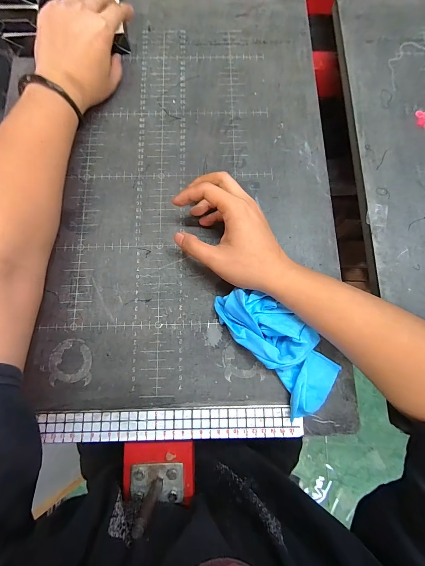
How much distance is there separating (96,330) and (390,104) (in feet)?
1.655

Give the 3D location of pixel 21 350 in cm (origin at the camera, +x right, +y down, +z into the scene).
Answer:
(-15.9, 5.7, 22.0)

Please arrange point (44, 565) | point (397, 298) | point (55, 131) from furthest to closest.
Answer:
point (397, 298)
point (55, 131)
point (44, 565)

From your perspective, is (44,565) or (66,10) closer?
(44,565)

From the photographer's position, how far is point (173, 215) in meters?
0.344

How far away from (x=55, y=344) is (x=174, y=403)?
0.155 meters

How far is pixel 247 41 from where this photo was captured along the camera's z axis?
15.91 inches

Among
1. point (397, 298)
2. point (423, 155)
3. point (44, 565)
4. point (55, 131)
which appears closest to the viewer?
point (44, 565)

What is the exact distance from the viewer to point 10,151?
24.6cm

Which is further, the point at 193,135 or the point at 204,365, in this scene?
the point at 193,135

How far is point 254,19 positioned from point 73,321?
519mm

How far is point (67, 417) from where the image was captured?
29.3 cm

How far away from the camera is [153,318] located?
0.317 metres

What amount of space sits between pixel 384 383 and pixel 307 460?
988 millimetres

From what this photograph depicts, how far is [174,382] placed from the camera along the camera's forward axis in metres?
0.302

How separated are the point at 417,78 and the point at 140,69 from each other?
409 mm

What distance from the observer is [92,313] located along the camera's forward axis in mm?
318

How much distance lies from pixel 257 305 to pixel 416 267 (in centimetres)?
21.3

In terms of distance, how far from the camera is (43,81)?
0.290 metres

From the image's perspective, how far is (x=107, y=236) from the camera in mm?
337

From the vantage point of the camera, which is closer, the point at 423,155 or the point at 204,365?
the point at 204,365

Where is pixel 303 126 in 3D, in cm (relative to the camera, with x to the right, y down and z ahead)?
(12.9, -22.2, 37.3)

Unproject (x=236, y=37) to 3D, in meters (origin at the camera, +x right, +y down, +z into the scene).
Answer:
(0.036, -0.378, 0.406)
